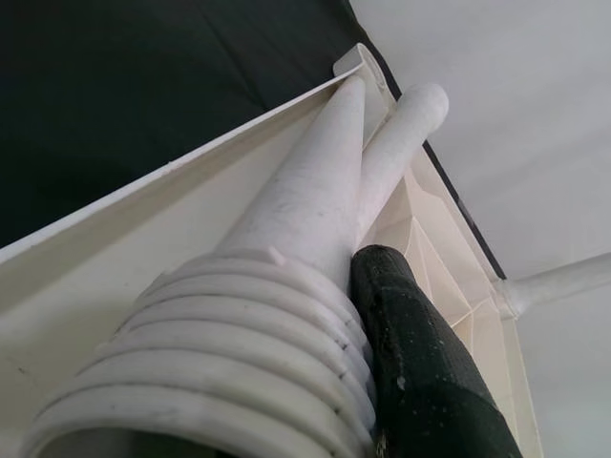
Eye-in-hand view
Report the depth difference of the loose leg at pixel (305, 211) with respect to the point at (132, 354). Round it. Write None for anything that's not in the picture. 3 centimeters
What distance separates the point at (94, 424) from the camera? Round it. 5 centimeters
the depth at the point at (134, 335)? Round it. 7 centimeters
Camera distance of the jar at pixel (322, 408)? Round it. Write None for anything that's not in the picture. None
